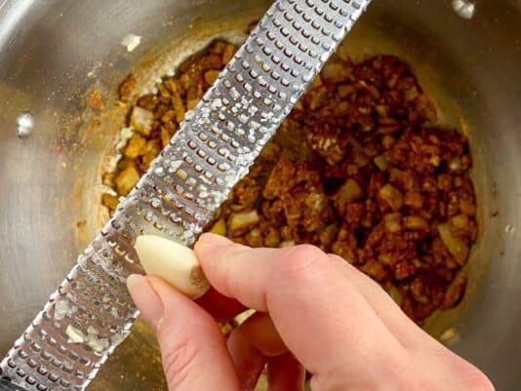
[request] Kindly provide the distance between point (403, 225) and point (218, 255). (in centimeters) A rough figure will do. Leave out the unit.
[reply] 16
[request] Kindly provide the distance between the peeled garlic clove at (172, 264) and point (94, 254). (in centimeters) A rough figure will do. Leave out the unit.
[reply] 3
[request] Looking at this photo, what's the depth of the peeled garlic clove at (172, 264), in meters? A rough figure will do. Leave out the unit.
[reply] 0.35
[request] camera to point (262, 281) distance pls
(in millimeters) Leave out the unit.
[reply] 324
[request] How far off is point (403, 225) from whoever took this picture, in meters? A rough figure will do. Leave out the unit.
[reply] 0.48
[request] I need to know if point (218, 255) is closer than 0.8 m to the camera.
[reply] yes
